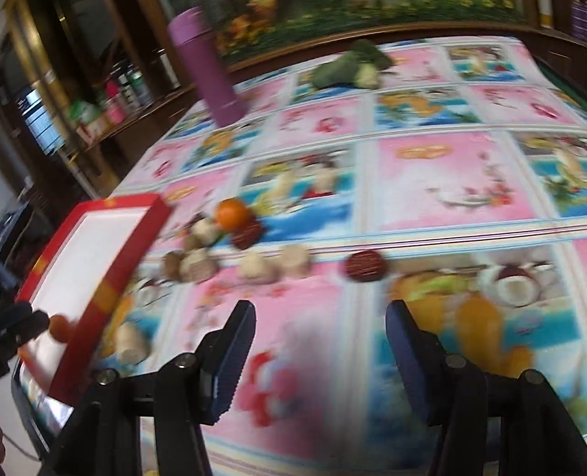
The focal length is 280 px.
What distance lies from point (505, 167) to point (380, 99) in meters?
0.212

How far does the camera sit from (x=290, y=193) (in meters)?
0.257

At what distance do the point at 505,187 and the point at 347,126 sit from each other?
0.195 metres

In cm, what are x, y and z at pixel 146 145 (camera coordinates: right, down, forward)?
(-89.6, -55.2, 147.7)

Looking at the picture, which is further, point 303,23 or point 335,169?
point 303,23

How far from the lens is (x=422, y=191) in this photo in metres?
0.203

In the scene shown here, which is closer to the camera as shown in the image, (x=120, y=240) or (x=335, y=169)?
(x=335, y=169)

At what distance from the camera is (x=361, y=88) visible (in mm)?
392

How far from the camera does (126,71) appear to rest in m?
1.367

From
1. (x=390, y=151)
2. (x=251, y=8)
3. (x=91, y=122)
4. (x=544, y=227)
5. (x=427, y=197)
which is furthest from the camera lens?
(x=91, y=122)

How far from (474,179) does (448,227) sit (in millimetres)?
60

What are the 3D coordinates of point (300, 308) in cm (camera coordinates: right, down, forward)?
(0.4, 4.4, 17.3)

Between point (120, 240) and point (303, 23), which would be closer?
point (120, 240)

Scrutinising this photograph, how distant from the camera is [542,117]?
0.213m

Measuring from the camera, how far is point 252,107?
0.490m

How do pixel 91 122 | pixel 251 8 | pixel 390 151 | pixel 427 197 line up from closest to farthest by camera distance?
pixel 427 197
pixel 390 151
pixel 251 8
pixel 91 122

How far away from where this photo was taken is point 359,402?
12.1 cm

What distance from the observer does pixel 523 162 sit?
0.182 metres

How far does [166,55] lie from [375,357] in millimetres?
1655

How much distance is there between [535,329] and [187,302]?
23.9 cm

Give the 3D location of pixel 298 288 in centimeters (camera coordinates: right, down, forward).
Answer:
(0.3, 3.3, 18.4)

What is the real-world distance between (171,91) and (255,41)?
2.048ft

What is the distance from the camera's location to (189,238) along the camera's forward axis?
23.1cm
